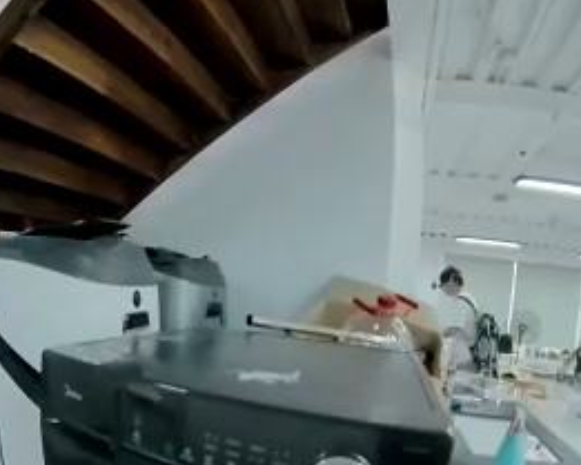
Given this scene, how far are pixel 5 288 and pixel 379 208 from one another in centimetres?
165.6

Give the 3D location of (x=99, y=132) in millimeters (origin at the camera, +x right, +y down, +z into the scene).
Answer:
(-933, -546, 1571)

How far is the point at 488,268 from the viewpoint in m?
5.762

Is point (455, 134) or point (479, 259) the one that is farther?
point (479, 259)

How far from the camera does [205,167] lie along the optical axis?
2.028m

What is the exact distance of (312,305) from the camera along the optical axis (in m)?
1.777

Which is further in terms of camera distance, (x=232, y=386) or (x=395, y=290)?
(x=395, y=290)

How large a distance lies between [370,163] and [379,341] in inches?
44.88

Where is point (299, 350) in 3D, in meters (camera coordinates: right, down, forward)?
(0.021, 0.234, 0.644)

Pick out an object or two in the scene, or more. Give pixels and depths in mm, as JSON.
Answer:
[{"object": "machine", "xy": [261, 406], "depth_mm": 301}]

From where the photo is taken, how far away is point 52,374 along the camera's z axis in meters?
0.406

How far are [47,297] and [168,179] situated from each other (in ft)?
5.006

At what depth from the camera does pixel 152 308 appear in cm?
96.9

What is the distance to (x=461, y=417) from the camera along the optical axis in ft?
3.653

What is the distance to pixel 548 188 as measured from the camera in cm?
312.1

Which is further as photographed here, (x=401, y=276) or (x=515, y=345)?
(x=515, y=345)

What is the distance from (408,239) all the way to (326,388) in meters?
1.974

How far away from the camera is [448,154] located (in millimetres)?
3716
